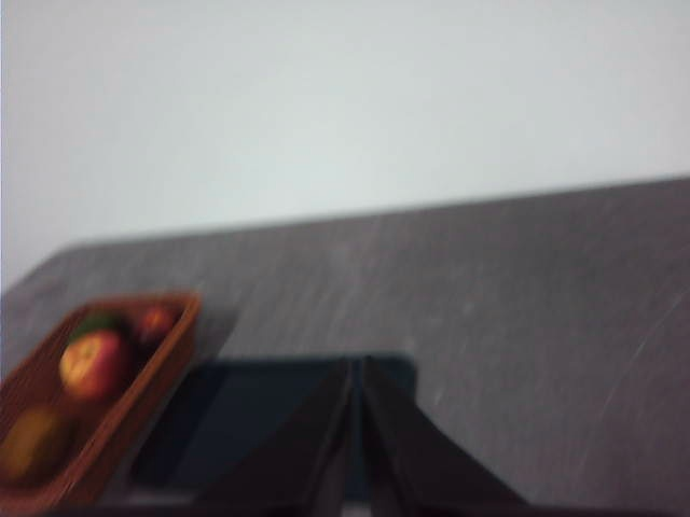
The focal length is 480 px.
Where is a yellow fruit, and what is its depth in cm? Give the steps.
Location: (37, 442)
Edge pixels: (8, 432), (59, 463)
Size in pixels = √((59 - 8)² + (463 - 432)²) = 60 px
Actual size ≈ 5.9 cm
Depth = focal length · actual size / size in pixels = 480 · 5.9 / 60 = 47.2 cm
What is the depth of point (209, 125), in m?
0.798
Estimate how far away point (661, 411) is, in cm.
40.1
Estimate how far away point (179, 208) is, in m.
0.900
